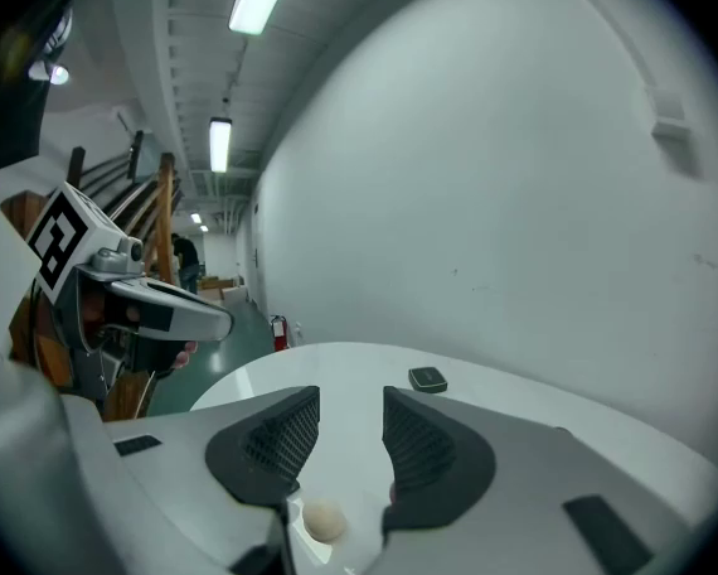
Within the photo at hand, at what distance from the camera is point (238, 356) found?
1.81 m

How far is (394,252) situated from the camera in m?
0.67

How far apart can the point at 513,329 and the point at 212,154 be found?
2.99m

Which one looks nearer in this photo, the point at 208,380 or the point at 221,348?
the point at 208,380

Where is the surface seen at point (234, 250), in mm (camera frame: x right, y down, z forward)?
(-3037, -935, 4163)

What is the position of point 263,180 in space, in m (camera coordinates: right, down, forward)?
(-1.328, -1.516, 2.342)

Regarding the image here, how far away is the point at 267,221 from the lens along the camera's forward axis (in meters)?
2.22

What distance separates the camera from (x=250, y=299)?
13.476 ft

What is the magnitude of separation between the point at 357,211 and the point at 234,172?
3.00 m

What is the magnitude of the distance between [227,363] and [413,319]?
6.423 ft

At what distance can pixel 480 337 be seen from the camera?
45.0 centimetres

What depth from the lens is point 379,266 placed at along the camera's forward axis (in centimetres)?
73.5

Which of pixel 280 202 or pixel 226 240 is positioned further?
pixel 226 240

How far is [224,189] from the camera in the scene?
3092 mm

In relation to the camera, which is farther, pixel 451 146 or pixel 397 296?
pixel 397 296

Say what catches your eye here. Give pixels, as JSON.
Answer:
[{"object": "soft beige sponge", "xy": [323, 522]}]

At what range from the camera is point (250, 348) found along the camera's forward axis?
2.00 m

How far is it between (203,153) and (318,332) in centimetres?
309.3
